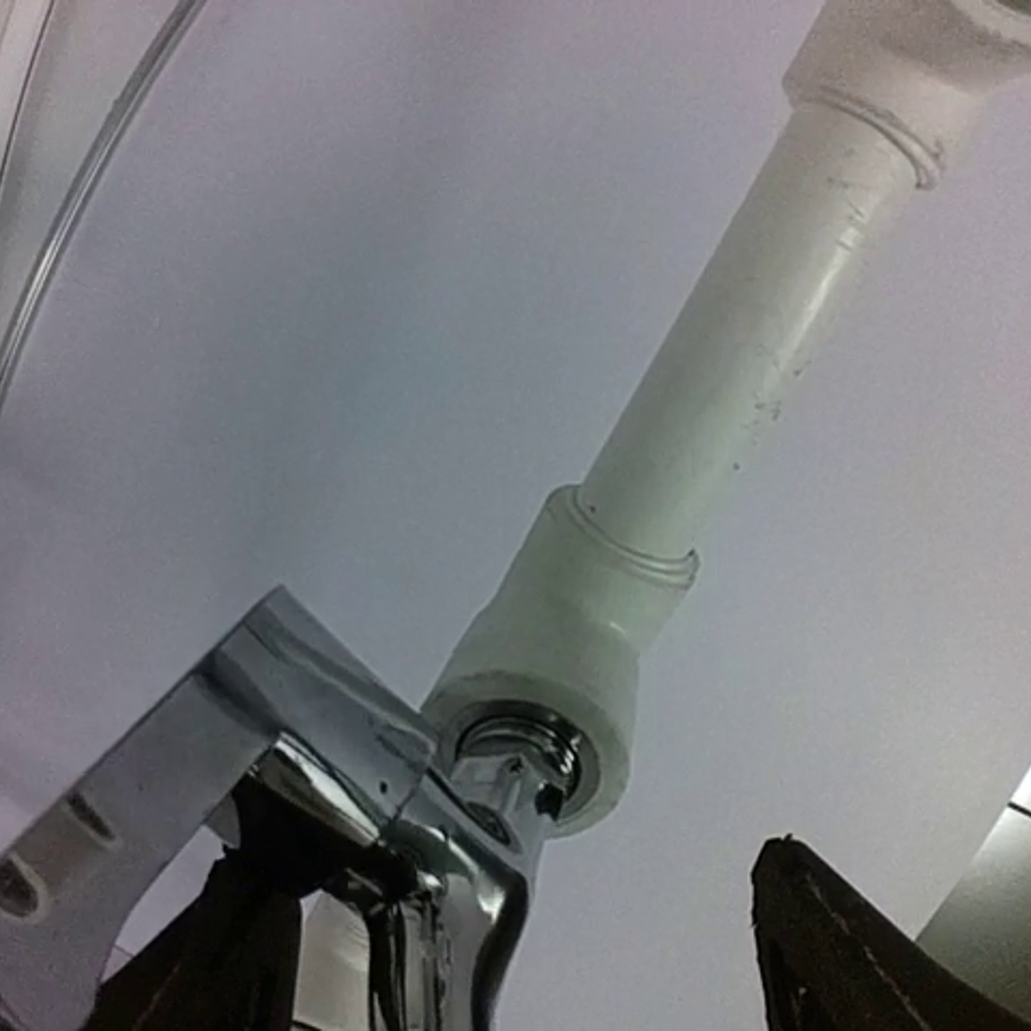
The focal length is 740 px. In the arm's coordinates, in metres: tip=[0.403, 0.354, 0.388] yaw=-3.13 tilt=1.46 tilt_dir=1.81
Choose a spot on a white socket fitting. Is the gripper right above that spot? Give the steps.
White socket fitting: at (568, 645)
Going straight down, the gripper lands at: (479, 864)
Error right in the image ≈ 0.020 m
Error up in the image ≈ -0.043 m, ignoring height (the point only appears above the landing spot because of the viewpoint)
Image right, in the arm's axes = (cos(yaw), sin(yaw)) = (cos(-3.13), sin(-3.13)) = (-1.000, -0.012)
Image up, in the arm's axes = (-sin(yaw), cos(yaw)) = (0.012, -1.000)
Move = error right · image right + error up · image up = 0.020 · (-1.000, -0.012) + (-0.043) · (0.012, -1.000) = (-0.021, 0.043) m
Goal = tip + move = (0.403, 0.354) + (-0.021, 0.043) = (0.382, 0.397) m
Distance to move = √((-0.021)² + 0.043²) = 0.048 m
Lined up (within 0.02 m)? 0.048 ≥ 0.02, so no
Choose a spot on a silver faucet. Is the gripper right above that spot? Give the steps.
Silver faucet: at (258, 785)
Going straight down, the gripper lands at: (479, 864)
Error right in the image ≈ 0.005 m, ignoring height (the point only appears left of the landing spot because of the viewpoint)
Error up in the image ≈ 0.010 m
Image right, in the arm's axes = (cos(yaw), sin(yaw)) = (cos(-3.13), sin(-3.13)) = (-1.000, -0.012)
Image up, in the arm's axes = (-sin(yaw), cos(yaw)) = (0.012, -1.000)
Move = error right · image right + error up · image up = 0.005 · (-1.000, -0.012) + 0.010 · (0.012, -1.000) = (-0.005, -0.010) m
Goal = tip + move = (0.403, 0.354) + (-0.005, -0.010) = (0.398, 0.344) m
Distance to move = √((-0.005)² + (-0.010)²) = 0.011 m
Lined up (within 0.02 m)? 0.011 < 0.02, so yes
